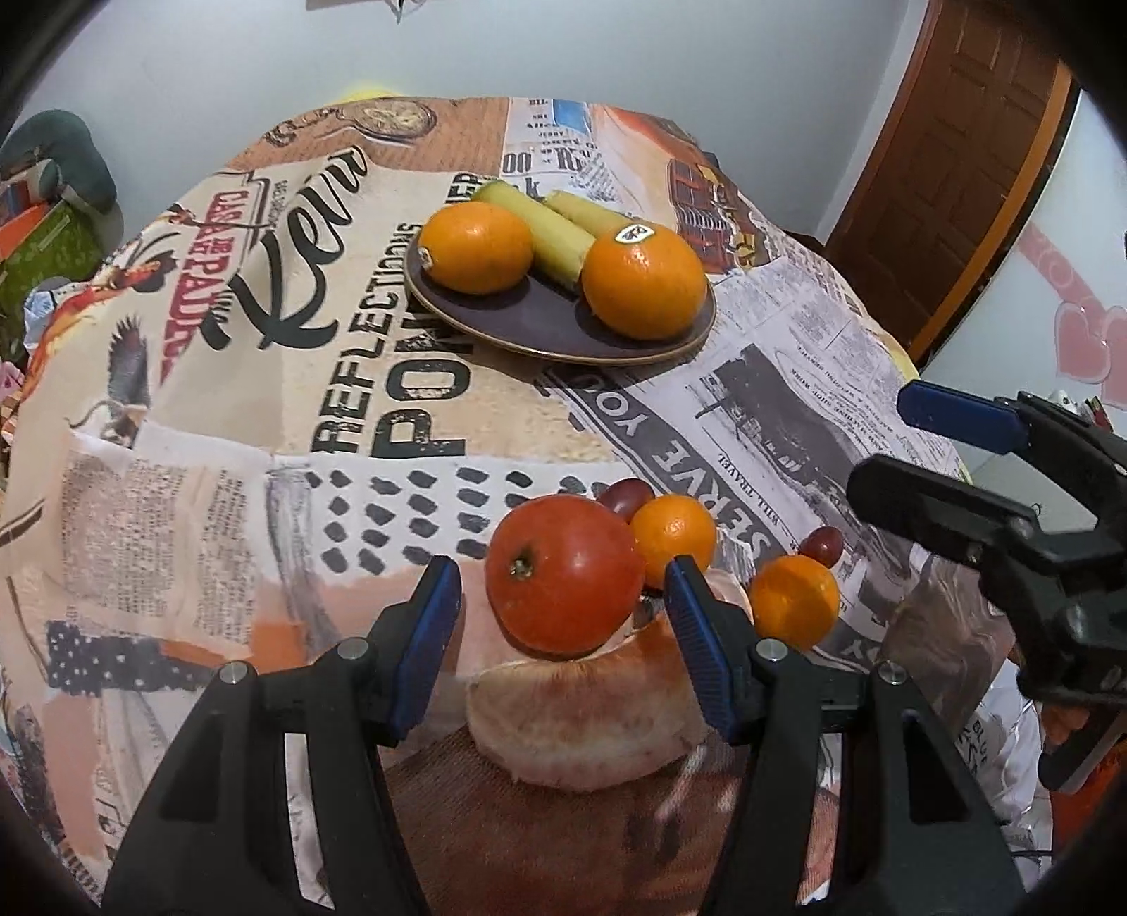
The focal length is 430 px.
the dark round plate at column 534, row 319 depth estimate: 227mm
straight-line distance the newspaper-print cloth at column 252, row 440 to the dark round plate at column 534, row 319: 156mm
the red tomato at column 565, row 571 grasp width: 45mm
